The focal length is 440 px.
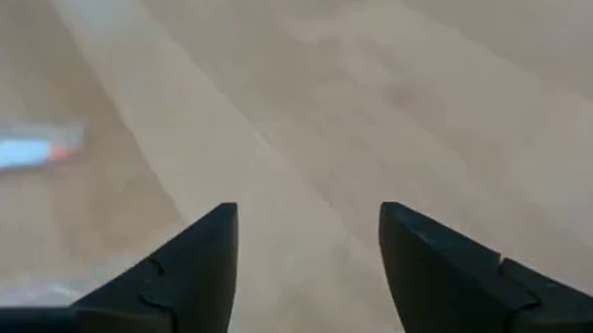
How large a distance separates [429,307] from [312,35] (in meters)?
0.161

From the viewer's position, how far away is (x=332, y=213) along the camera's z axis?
6.32 inches

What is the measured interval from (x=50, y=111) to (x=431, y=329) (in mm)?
232

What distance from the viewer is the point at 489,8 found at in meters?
0.196

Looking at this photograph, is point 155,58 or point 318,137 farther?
point 155,58

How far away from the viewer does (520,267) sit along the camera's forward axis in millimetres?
75

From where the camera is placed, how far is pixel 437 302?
0.264ft

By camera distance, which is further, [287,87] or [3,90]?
[3,90]

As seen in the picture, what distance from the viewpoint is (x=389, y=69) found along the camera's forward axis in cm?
19.1

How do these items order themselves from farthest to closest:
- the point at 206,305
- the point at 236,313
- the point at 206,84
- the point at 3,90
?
1. the point at 3,90
2. the point at 206,84
3. the point at 236,313
4. the point at 206,305

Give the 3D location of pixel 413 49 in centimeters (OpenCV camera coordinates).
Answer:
(5.1, -5.1, 19.4)

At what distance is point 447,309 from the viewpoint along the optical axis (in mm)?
78

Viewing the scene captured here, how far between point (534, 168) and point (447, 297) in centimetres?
9.3

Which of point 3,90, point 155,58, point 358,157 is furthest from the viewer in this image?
point 3,90

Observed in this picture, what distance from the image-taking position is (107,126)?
0.713 feet

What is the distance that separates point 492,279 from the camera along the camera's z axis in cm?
7.0

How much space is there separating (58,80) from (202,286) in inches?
9.12

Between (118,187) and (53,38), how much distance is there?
0.506ft

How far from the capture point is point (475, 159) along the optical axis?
0.158 metres

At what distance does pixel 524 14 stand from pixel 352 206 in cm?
11.4

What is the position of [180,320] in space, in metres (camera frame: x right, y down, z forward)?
(-0.016, 0.021, 0.061)

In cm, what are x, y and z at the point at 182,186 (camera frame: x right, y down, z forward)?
(-4.9, 0.8, 18.4)
